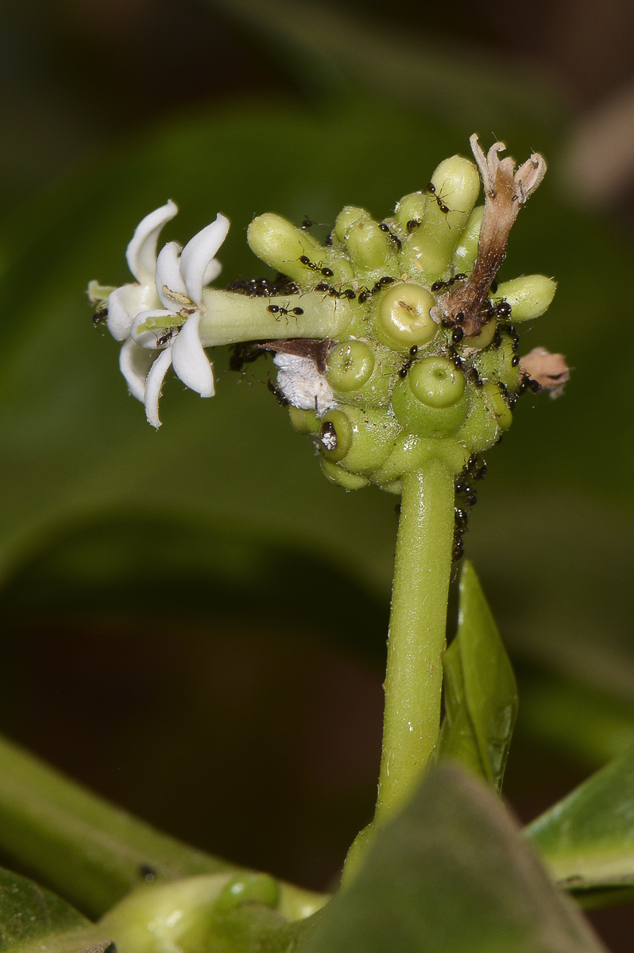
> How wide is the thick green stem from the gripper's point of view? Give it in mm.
3 mm
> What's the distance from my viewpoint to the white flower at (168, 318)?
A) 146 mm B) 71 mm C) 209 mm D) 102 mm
D
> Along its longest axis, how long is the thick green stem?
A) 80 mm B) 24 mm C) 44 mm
B
